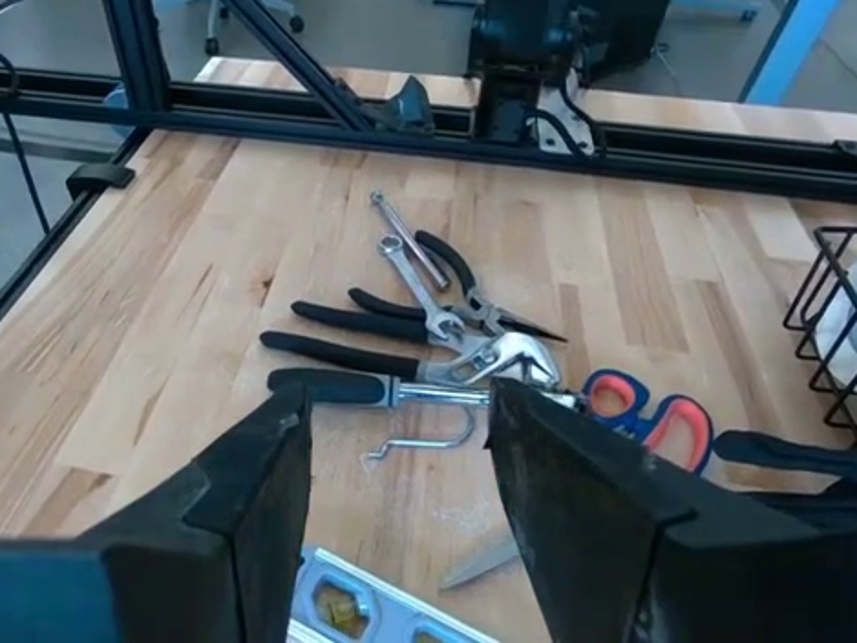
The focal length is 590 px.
remaining end effector advance to the scissors seen at 613,386?
[A] 188.9 centimeters
[B] 25.0 centimeters
[C] 49.1 centimeters
[D] 96.3 centimeters
=> B
How much lateral travel brings the tool tip in line with the scissors seen at 613,386?
[A] 16.8 centimeters right
[B] 16.8 centimeters left
=> A
